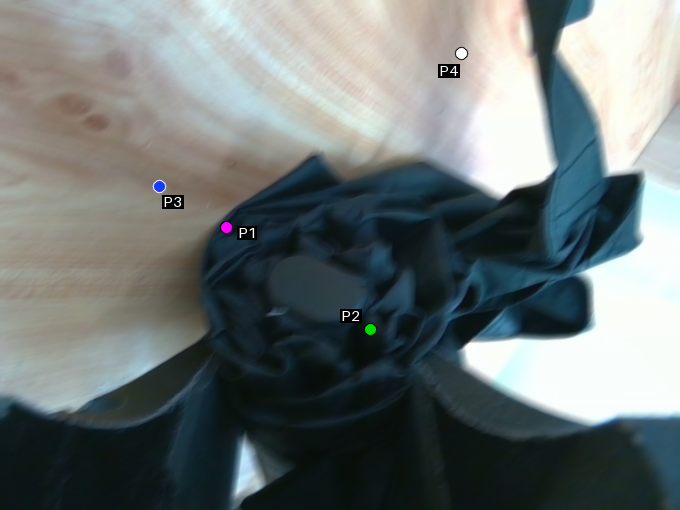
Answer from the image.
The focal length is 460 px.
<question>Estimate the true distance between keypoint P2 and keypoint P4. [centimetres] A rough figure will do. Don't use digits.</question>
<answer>Eleven centimetres</answer>
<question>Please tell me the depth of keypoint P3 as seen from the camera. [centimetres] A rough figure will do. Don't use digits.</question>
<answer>Ten centimetres</answer>
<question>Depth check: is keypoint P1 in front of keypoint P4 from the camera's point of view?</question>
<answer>Yes</answer>
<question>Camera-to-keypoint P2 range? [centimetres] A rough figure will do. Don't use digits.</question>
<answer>Eleven centimetres</answer>
